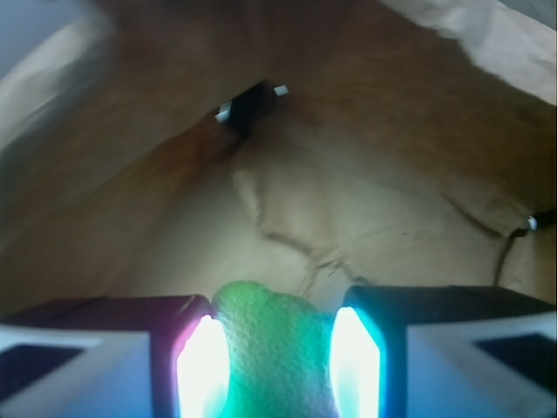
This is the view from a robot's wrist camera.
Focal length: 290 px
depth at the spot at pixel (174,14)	2.6 inches
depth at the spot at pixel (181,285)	5.6 inches
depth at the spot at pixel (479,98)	4.0 inches
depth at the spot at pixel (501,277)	5.1 inches
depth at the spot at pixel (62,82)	2.4 inches
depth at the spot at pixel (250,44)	3.4 inches
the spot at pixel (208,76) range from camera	3.5 inches
